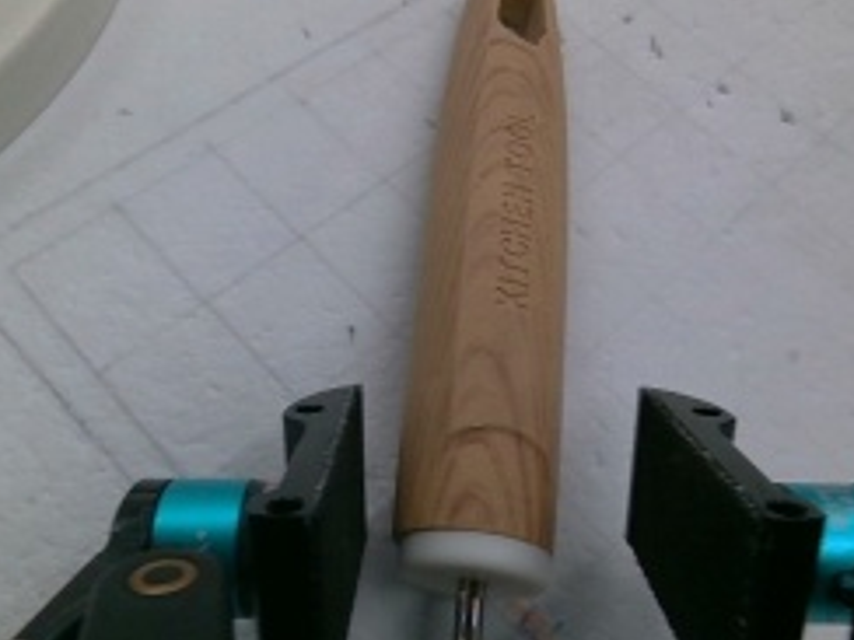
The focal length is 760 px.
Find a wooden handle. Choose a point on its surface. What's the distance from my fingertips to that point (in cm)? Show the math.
Where the fingertips would meet: pixel (492, 466), depth ~ 11.4 cm
Wooden handle: pixel (481, 431), depth ~ 9.7 cm
Forward = object depth - fingertip depth = 9.7 - 11.4 = -1.7 cm
Right of the fingertips ~ -0.3 cm
Down from the fingertips ~ -0.5 cm
Straight-line distance = sqrt(forward**2 + right**2 + down**2) = sqrt((-1.7)**2 + (-0.3)**2 + (-0.5)**2) = 1.8 cm
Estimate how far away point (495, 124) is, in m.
0.12
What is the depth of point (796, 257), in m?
0.14
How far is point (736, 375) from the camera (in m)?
0.13
